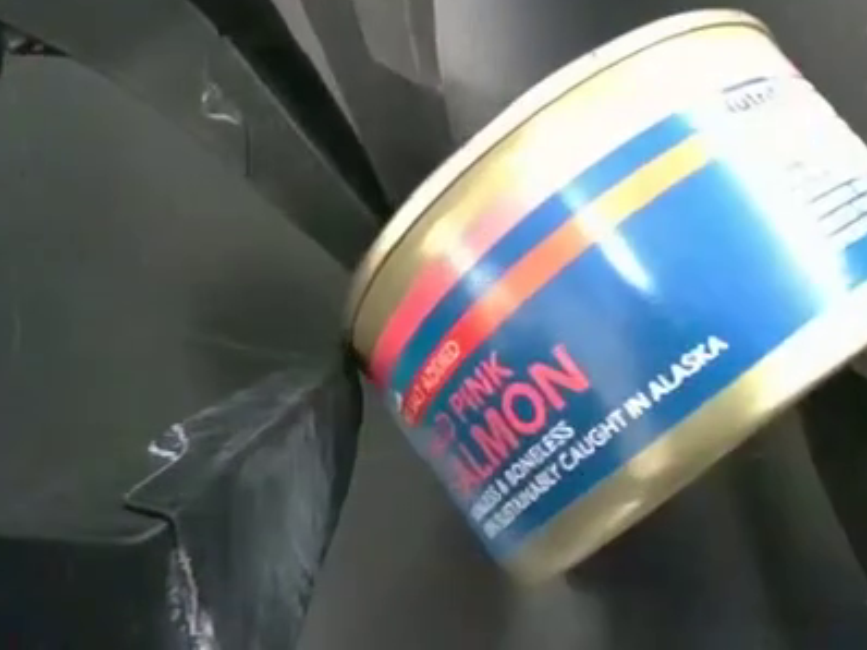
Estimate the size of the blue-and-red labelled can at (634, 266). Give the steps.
Real span: about 7.4 cm
Endpoints: (410, 439), (835, 112)
Span in the image = sqrt((835 - 410)^2 + (439 - 112)^2) = 536 px
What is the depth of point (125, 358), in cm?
17.2
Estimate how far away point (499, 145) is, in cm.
8.8
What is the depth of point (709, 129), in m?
0.087
